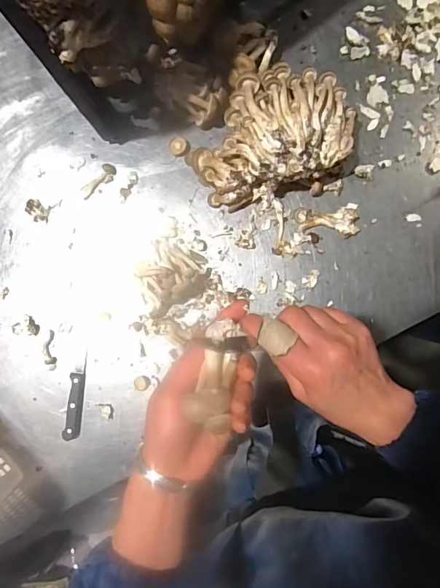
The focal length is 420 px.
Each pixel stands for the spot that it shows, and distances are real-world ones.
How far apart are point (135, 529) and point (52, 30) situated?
1.764ft

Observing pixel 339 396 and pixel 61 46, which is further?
pixel 61 46

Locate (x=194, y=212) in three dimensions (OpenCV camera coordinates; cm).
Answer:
(-3.9, -12.1, 62.5)

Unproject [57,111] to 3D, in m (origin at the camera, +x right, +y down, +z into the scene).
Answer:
(-0.248, -0.279, 0.641)

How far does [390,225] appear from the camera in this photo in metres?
0.624

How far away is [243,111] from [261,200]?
0.417 feet

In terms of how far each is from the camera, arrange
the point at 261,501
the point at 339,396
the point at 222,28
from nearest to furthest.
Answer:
the point at 339,396, the point at 261,501, the point at 222,28

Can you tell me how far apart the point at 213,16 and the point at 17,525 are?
0.780 m

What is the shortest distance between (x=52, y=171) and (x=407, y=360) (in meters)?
1.115

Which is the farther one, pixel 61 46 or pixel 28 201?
pixel 28 201

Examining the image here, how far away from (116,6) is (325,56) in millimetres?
311

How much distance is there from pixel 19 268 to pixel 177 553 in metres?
0.469

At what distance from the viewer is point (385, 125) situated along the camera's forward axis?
2.059 feet

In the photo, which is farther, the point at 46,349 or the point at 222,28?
the point at 46,349

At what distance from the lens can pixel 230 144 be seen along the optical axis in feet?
1.892

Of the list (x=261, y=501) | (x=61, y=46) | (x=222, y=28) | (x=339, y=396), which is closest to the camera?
(x=339, y=396)

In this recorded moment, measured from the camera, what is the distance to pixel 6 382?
0.627m

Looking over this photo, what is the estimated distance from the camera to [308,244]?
24.31 inches

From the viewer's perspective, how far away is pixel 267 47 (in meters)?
0.603

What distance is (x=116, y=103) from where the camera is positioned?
2.044 feet

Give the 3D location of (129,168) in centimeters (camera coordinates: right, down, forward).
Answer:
(-13.7, -18.8, 63.2)

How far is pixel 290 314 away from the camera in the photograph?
1.151 feet

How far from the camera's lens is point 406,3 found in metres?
0.636
